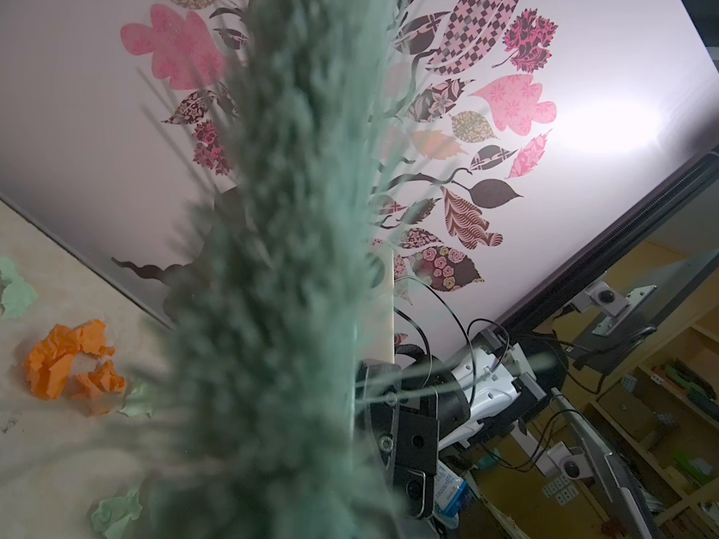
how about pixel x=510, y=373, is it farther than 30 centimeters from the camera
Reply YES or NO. YES.
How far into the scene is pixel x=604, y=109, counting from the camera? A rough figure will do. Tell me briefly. Maybe 67 centimeters.
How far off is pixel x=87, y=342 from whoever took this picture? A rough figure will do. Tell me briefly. 45 centimeters, roughly.
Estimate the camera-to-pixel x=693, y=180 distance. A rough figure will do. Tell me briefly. I'd say 73 centimeters.
